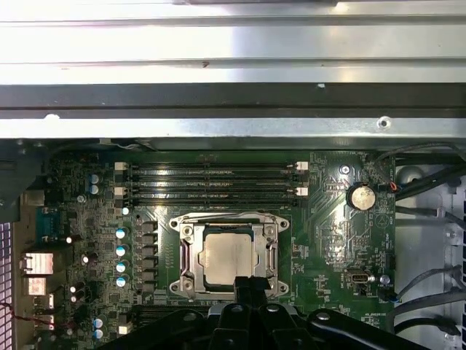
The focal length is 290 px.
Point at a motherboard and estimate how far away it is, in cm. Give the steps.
Location: (148, 235)
Edge pixels: (27, 250), (393, 247)
Size in pixels = √((393 - 27)² + (250 - 247)²) = 366 px
True size ≈ 30.8 cm
Distance = focal length · true size / size in pixels = 290 · 30.8 / 366 = 24.4 cm
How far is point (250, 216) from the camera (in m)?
0.250
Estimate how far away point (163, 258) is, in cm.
25.4
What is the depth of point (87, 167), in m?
0.255
